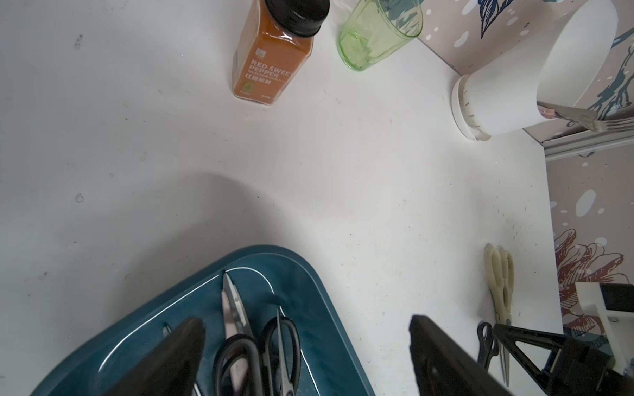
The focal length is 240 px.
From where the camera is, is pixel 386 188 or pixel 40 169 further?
pixel 386 188

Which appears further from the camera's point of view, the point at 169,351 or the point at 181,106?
the point at 181,106

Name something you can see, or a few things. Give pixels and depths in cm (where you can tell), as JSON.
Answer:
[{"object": "scissors", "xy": [280, 353], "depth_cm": 18.6}, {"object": "storage box", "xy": [179, 306]}]

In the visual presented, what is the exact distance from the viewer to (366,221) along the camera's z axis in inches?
11.43

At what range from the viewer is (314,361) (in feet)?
0.727

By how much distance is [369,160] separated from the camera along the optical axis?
1.012 ft

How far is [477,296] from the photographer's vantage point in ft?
1.288

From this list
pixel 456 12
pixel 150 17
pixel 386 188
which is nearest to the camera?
pixel 150 17

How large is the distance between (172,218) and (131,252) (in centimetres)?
3.4

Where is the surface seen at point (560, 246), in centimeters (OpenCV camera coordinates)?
(62.5, 11.4, 63.7)

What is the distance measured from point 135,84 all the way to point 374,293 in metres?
0.303

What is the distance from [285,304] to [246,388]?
0.203ft

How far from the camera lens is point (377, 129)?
324 mm

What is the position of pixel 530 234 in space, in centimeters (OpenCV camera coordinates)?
(45.3, 7.2, 52.6)

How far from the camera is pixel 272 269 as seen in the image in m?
0.201

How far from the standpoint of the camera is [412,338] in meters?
0.098

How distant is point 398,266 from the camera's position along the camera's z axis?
308mm

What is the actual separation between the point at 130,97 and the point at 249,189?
0.115m
